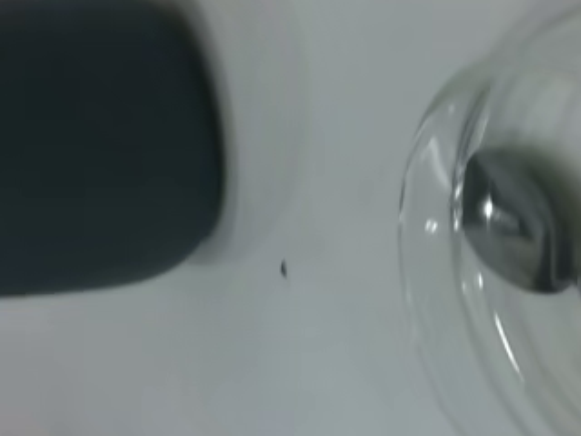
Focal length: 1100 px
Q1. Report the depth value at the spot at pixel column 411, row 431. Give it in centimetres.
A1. Approx. 25.5 centimetres

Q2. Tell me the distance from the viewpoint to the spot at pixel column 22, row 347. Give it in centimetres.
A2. Approx. 61.3 centimetres

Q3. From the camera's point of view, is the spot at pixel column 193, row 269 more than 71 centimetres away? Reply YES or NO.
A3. NO

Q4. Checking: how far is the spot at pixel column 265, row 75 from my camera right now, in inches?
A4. Approx. 11.4 inches

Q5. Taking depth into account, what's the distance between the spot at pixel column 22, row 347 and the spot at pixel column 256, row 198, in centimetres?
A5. Approx. 34.4 centimetres

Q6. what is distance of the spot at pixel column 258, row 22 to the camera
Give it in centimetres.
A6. Approx. 28.7 centimetres

